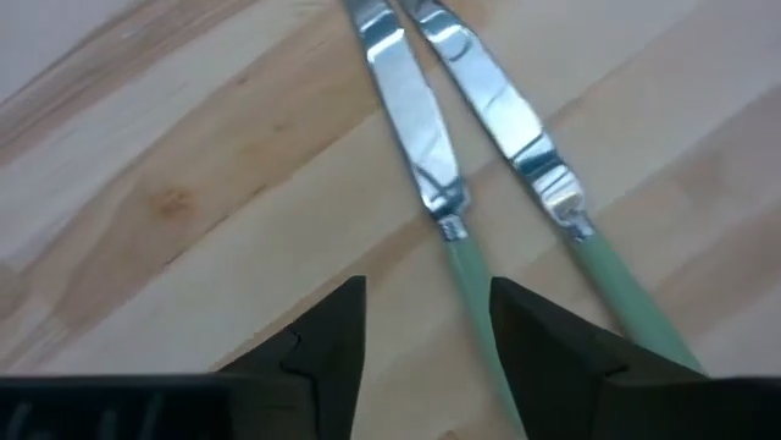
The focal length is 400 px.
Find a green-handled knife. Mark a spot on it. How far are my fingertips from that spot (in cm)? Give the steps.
Where the fingertips would meet: at (430, 293), depth: about 11.0 cm
Green-handled knife: at (505, 114), depth: about 15.7 cm
Ahead = object depth - fingertip depth = 15.7 - 11.0 = 4.7 cm
Right of the fingertips: about 3.4 cm
Down from the fingertips: about -6.2 cm
Straight-line distance = sqrt(ahead^2 + right^2 + down^2) = sqrt(4.7^2 + 3.4^2 + (-6.2)^2) = 8.5 cm
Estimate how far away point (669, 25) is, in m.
0.16
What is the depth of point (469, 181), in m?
0.16
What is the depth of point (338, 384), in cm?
7.3
